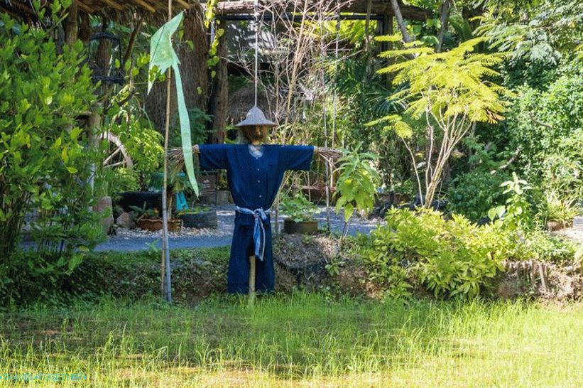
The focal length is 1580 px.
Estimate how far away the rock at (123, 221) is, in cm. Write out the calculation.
Opposite edges: (115, 223), (134, 223)
Real span ≈ 25.4 cm
Span in pixels = 134 − 115 = 19 px
Distance = focal length × real span / span in pixels = 1580 × 25.4 / 19 = 2112.2 cm
